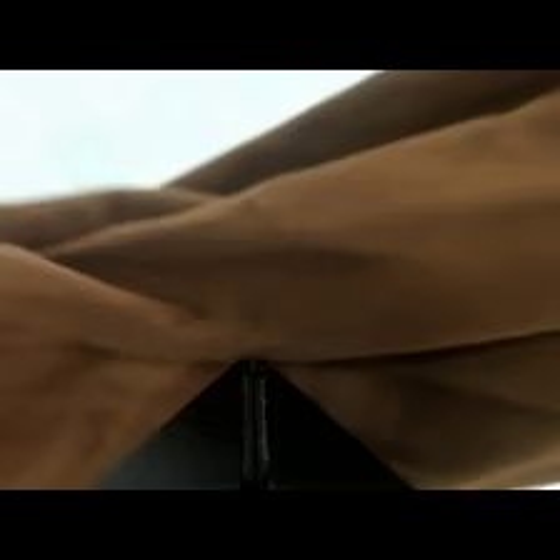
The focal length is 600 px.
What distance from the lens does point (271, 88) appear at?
17.31 inches

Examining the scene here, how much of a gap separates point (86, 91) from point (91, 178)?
2.06 inches

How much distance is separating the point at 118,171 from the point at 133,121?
3.6cm

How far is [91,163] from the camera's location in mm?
327

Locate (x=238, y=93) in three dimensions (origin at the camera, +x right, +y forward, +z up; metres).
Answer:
(-0.015, 0.417, 0.136)

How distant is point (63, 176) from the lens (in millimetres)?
314

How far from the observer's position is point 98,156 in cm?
33.1

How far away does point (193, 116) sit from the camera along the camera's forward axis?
0.386 m

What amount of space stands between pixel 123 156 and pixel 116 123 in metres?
0.020

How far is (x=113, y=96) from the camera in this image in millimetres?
347

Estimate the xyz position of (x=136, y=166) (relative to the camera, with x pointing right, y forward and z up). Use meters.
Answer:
(-0.072, 0.347, 0.071)

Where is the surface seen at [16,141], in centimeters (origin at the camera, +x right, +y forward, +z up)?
(-12.2, 30.1, 7.5)

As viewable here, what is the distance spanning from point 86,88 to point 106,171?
4.9 centimetres

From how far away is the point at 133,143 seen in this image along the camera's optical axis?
1.145ft

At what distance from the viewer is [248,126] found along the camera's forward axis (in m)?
0.417

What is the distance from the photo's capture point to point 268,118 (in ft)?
1.415

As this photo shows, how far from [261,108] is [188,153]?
3.24 inches
